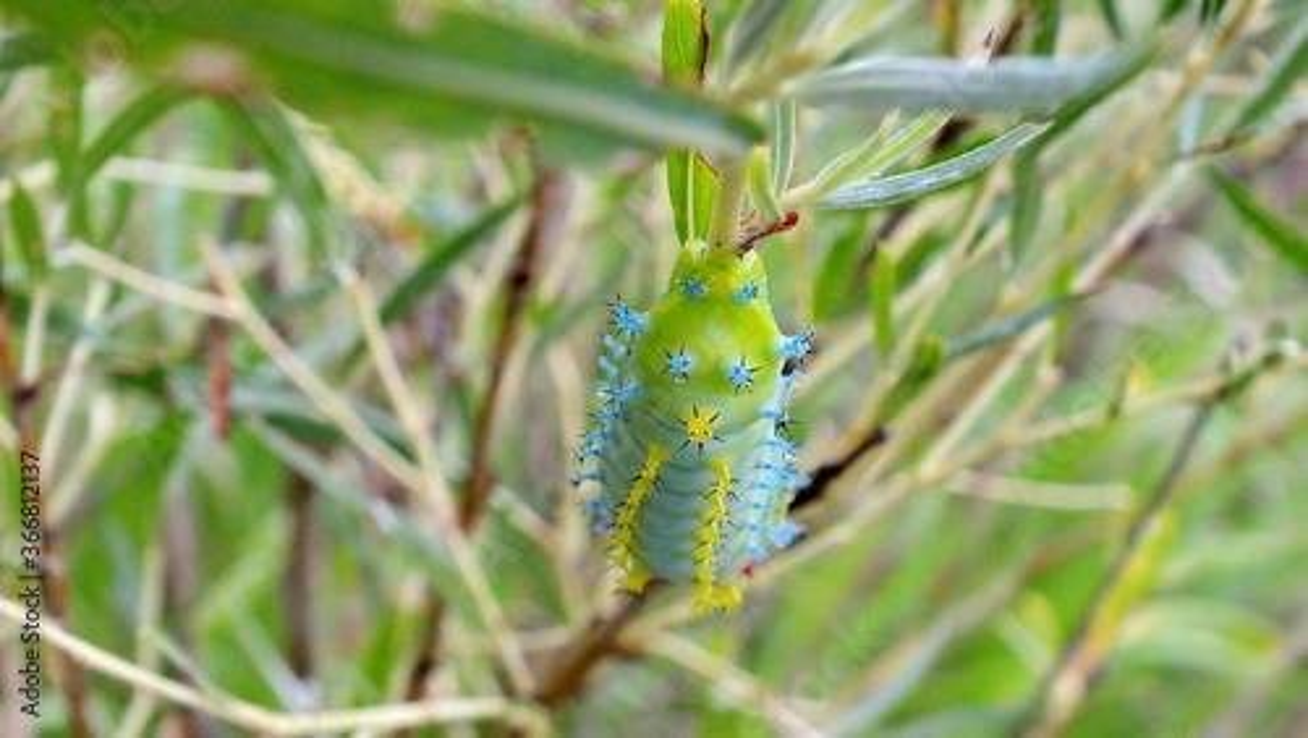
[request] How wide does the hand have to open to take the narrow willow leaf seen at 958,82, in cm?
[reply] 0.6 cm
